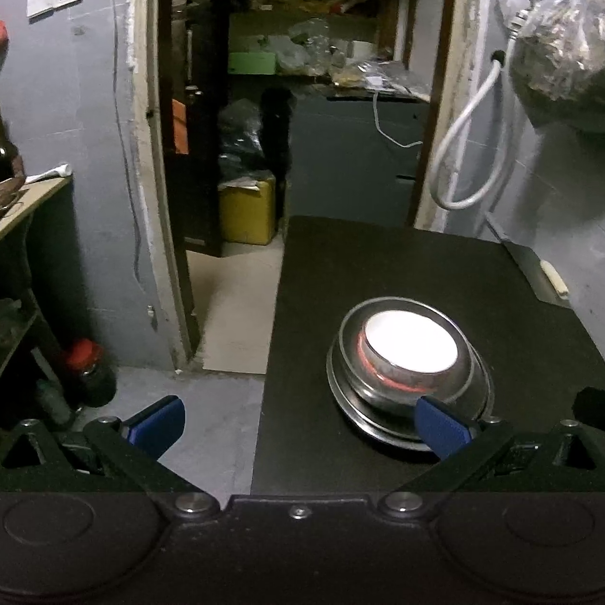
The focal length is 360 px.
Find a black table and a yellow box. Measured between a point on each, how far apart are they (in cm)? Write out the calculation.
Black table: pixel (391, 270), depth: about 49.7 cm
Yellow box: pixel (247, 213), depth: about 174.5 cm
Offset in the image plane: about 58.2 cm
Depth offset = 174.5 - 49.7 = 124.8 cm
Distance = sqrt(offset in the image plane^2 + depth offset^2) = sqrt(58.2^2 + 124.8^2) = 137.7 cm
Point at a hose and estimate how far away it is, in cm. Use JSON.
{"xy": [460, 124], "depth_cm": 57.3}
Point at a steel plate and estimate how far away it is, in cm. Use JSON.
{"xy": [353, 416], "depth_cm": 28.2}
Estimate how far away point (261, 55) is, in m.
1.478
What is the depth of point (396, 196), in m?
1.201
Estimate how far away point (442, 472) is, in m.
0.068
